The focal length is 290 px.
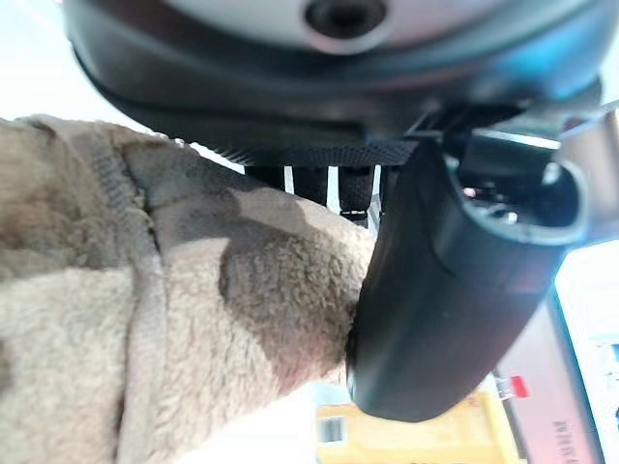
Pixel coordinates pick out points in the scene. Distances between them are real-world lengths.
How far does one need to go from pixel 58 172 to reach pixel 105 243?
19 mm

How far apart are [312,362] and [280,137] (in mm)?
55

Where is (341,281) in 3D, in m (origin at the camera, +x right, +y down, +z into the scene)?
(0.005, 0.010, 0.077)

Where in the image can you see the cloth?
(145, 319)

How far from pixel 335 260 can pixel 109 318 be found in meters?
0.053

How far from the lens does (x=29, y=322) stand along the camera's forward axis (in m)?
0.056

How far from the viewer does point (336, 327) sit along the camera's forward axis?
7.6 centimetres

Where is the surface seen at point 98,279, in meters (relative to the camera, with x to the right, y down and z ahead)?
(-0.050, 0.008, 0.065)

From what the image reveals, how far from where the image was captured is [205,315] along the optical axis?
0.071 m

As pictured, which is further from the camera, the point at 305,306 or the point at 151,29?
the point at 305,306

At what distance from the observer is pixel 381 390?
7.3 centimetres

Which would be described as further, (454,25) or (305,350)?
(305,350)

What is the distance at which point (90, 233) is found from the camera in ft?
0.222

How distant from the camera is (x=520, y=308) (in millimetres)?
51

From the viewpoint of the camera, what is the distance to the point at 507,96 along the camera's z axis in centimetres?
4.5

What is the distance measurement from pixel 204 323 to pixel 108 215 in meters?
0.035

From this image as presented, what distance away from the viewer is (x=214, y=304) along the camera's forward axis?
0.233 ft
